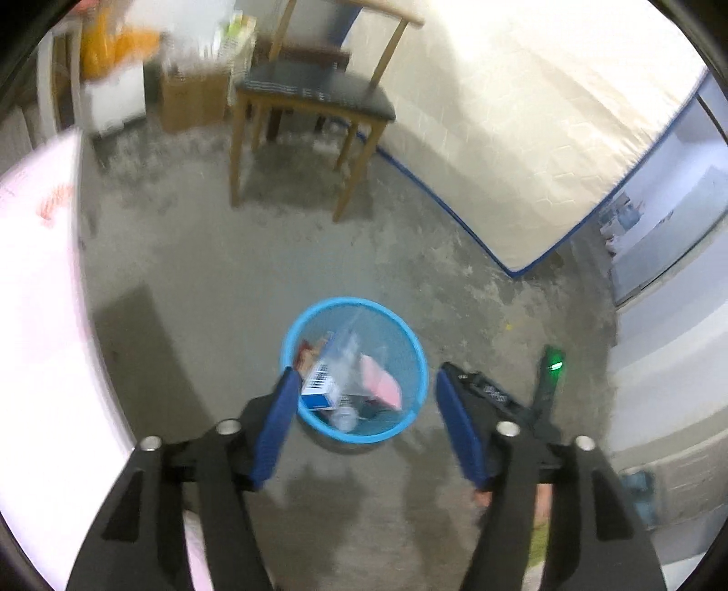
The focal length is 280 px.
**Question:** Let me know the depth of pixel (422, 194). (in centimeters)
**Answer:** 114.9 centimeters.

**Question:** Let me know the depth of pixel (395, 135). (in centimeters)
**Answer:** 110.9 centimeters.

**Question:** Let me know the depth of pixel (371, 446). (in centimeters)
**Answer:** 58.8 centimeters.

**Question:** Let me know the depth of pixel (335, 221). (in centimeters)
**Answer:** 87.7 centimeters.

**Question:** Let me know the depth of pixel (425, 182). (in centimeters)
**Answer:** 114.6 centimeters.

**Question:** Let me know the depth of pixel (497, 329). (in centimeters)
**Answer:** 93.2 centimeters.

